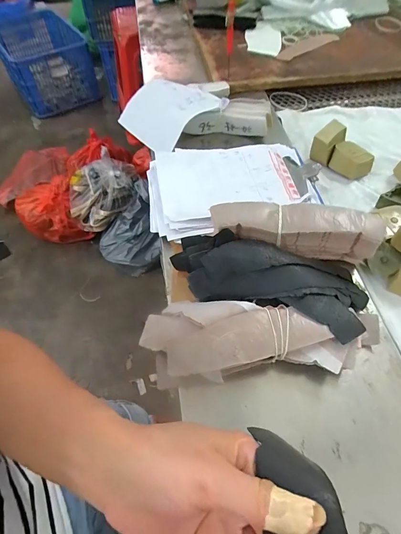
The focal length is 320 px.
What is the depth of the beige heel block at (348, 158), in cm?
50.6
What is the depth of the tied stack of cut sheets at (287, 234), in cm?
36.8
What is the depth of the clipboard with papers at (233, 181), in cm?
46.5
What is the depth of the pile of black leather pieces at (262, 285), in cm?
35.2
